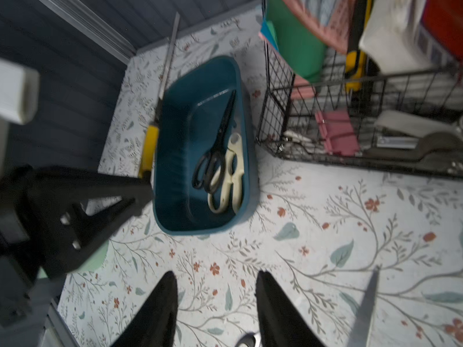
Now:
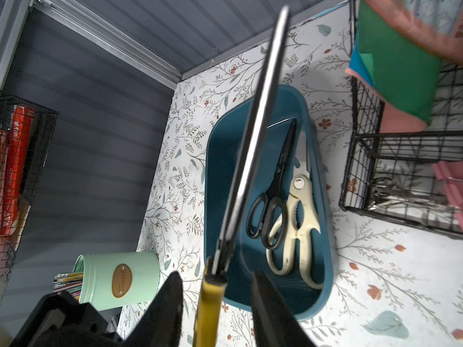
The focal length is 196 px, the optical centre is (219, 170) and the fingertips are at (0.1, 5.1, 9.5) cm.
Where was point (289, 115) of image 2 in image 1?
[230, 86]
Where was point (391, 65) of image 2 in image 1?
[291, 40]
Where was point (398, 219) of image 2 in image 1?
[298, 157]
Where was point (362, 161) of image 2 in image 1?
[275, 113]
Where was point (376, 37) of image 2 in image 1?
[281, 17]
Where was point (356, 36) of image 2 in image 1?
[265, 10]
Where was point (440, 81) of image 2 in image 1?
[327, 63]
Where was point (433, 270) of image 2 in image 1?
[315, 188]
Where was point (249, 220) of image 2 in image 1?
[195, 175]
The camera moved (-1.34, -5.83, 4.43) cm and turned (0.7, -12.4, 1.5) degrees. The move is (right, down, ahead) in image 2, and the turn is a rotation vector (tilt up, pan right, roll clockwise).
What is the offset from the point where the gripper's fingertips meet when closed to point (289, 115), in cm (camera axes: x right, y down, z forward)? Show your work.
In image 1: (230, 86)
Lens distortion: small, but non-square pixels can throw off triangulation
Depth ≈ 28.0 cm
Right of the camera ≈ 10.2 cm
Down from the camera ≈ -7.2 cm
Offset = (right, down, depth) - fingertips = (10.2, -7.2, 28.0) - (0.1, 5.1, 9.5) = (10.1, -12.3, 18.5) cm
Between the fingers? no
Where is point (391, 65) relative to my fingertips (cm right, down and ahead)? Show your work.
In image 1: (291, 40)
Lens distortion: small
With the camera's turn undone = (291, 40) rotated by (-0.7, 12.4, -1.5) degrees = (339, 27)
Disparity in x = 339 - 391 = -52 px
Pixels from centre = 339 - 219 = 120 px
Depth = (focal length × move right - pixels from centre × move ahead) / disparity = (196 × (-1.34) - 120 × 4.43) / (-52) = (-262.64 - 531.6) / (-52) = -794.24 / (-52) = 15.3 cm
Right of the camera ≈ 13.6 cm
Down from the camera ≈ -7.6 cm
Offset = (right, down, depth) - fingertips = (13.6, -7.6, 15.3) - (0.1, 5.1, 9.5) = (13.5, -12.7, 5.8) cm
Between the fingers? no
